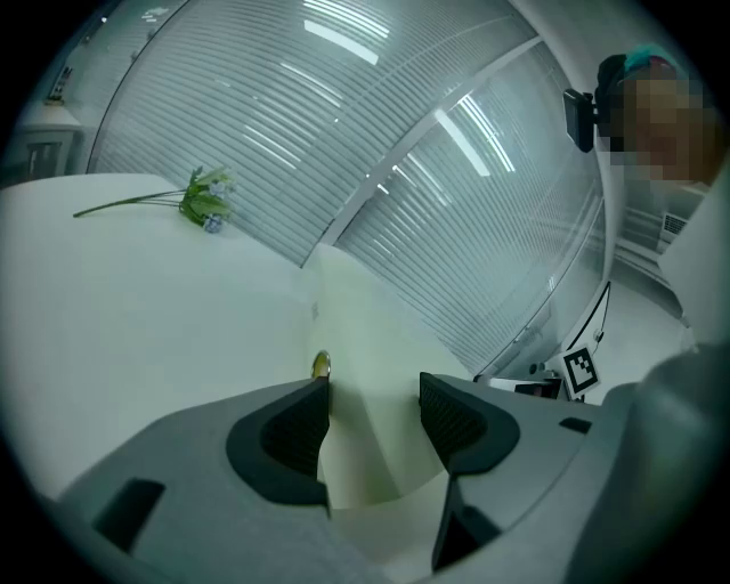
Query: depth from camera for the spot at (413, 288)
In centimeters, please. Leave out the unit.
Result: 54.7
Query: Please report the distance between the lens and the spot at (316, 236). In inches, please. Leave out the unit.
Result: 16.4
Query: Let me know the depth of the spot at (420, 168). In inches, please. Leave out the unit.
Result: 15.1
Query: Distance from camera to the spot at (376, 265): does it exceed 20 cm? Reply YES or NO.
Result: YES
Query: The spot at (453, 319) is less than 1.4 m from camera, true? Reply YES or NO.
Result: YES
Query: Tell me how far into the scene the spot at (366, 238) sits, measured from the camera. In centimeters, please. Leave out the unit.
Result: 44.9
